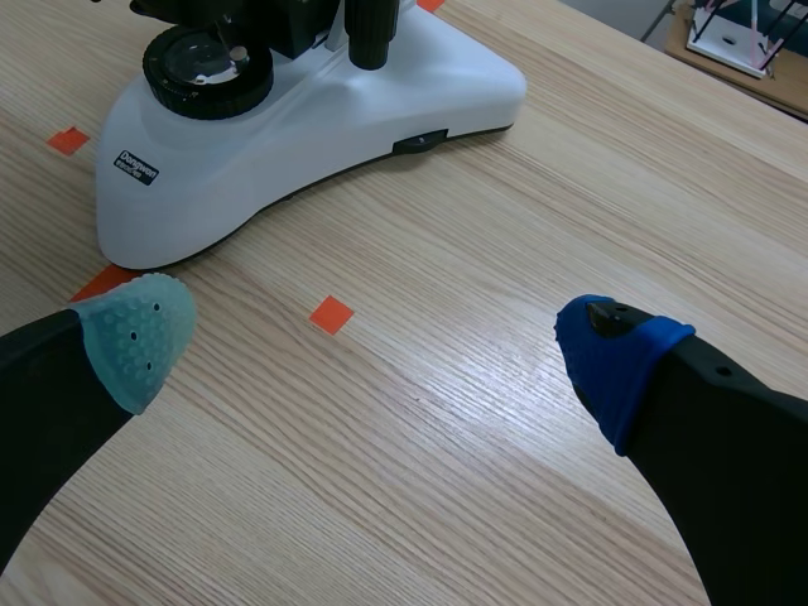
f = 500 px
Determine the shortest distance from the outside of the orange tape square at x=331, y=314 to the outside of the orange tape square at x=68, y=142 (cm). 19.6
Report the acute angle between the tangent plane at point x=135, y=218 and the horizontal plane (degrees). 59
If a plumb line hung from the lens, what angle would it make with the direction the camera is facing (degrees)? 26
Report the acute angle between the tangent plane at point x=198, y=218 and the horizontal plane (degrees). 76
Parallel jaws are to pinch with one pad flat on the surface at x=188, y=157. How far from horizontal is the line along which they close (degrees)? 66
